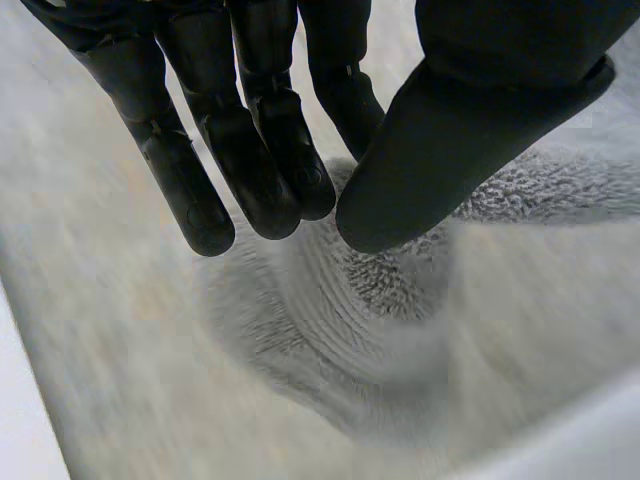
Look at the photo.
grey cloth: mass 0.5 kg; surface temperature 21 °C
Depth reading at the point at 277,337? In meters, please.
0.564 meters
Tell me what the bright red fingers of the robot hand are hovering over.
The fingers are black; they're over a grey cloth.
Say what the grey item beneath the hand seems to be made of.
It seems to be made of a soft, fuzzy fabric like terry cloth or microfibre.
Please estimate how far the point at 47,353 lies from the towel at 400,281. In meters, please.
0.514 meters
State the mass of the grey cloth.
The grey cloth's mass is given as 0.5 kg.
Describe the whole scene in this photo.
A black robotic hand reaches down from the top of the frame over a soft, fuzzy grey cloth. The cloth lies on a pale, mottled surface, with white areas at the lower corners. Much of the view below the hand is blurred, as if by motion.
Tell me the distance from the viewpoint to the towel at 400,281. In meters, please.
0.587 meters
